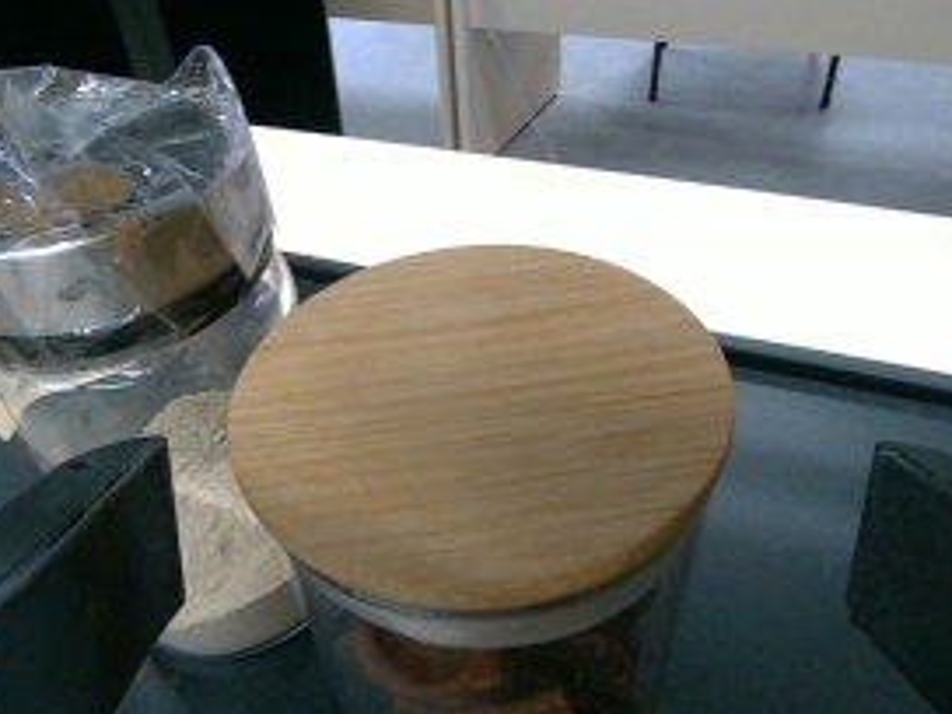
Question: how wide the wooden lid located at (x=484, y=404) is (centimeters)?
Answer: 6.4 cm.

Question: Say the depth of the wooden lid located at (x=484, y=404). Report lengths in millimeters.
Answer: 100 mm.

